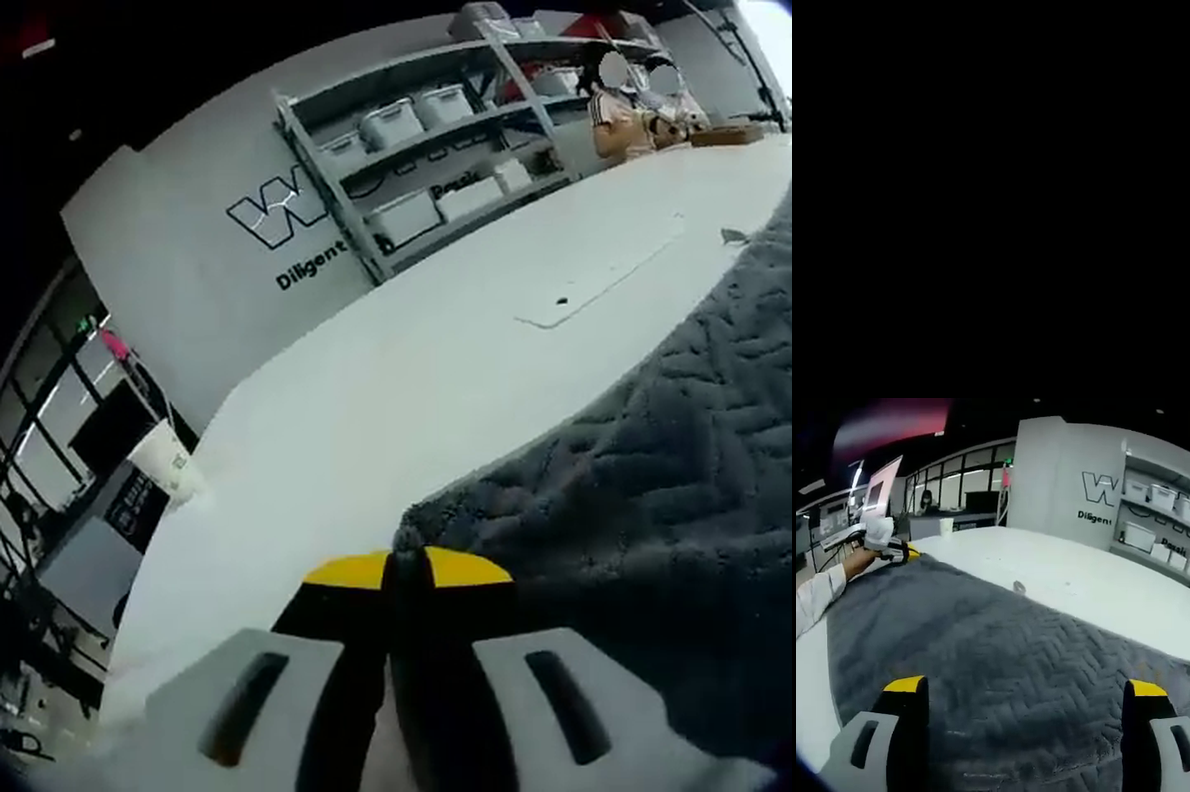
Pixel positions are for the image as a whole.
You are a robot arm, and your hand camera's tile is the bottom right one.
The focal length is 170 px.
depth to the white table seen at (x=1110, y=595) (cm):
32.3
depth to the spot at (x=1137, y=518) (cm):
157.2
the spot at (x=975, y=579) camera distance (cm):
35.4
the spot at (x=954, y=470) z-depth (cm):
390.5
